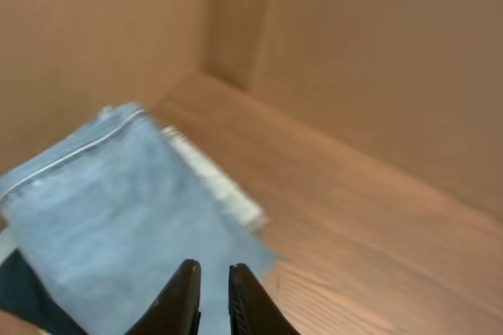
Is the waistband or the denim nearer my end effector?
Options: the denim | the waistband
the denim
